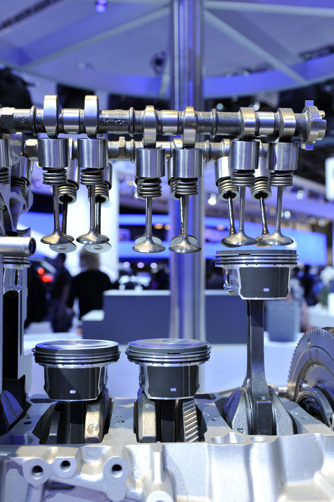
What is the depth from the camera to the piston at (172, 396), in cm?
59.7
